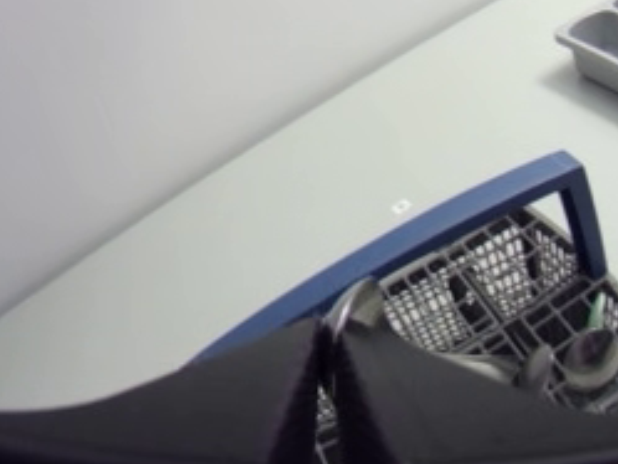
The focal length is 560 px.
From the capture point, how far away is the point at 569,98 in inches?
22.52

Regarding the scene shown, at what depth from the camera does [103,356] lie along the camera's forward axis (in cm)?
60.2

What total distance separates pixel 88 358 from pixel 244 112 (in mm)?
384

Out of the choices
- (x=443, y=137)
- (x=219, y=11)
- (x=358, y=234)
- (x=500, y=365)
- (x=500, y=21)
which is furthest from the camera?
(x=500, y=21)

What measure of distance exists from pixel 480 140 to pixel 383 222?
0.475ft

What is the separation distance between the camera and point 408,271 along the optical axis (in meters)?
0.347

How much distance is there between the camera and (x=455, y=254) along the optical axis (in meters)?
0.348

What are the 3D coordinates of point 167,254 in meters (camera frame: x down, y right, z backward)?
(0.029, -0.175, -0.681)

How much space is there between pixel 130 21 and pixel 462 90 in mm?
421

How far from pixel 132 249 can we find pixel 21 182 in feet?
0.585

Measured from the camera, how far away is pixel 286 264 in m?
0.584

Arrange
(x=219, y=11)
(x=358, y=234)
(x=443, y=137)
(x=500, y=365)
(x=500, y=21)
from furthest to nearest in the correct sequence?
(x=500, y=21) → (x=219, y=11) → (x=443, y=137) → (x=358, y=234) → (x=500, y=365)

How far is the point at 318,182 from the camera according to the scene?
0.656 meters

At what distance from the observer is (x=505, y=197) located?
0.231 metres

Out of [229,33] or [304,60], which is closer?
[229,33]

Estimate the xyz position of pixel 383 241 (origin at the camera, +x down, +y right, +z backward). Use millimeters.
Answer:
(4, 32, -237)

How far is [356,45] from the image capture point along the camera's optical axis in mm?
767

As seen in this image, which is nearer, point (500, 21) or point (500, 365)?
point (500, 365)

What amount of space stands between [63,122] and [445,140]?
473mm

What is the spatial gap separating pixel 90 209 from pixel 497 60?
58.6 cm

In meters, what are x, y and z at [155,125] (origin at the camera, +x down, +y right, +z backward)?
(-0.139, -0.204, -0.715)

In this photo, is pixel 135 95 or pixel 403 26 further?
pixel 403 26

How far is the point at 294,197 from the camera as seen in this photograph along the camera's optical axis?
0.656 m
